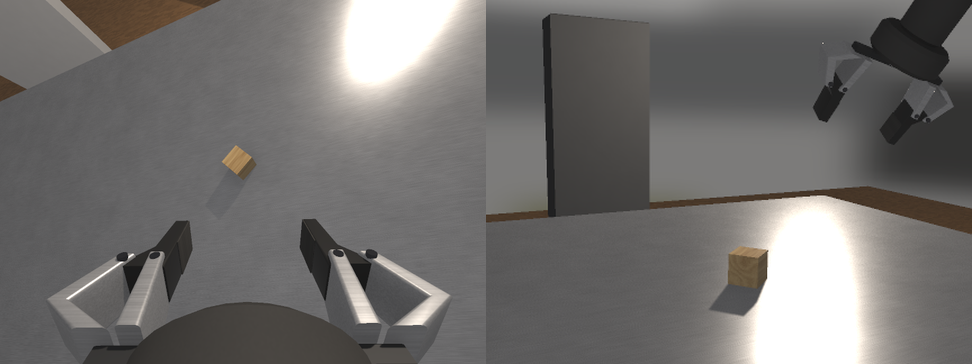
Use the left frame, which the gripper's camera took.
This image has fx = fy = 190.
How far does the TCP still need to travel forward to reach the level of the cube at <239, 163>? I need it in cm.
19.6 cm.
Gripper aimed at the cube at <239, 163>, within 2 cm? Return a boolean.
True
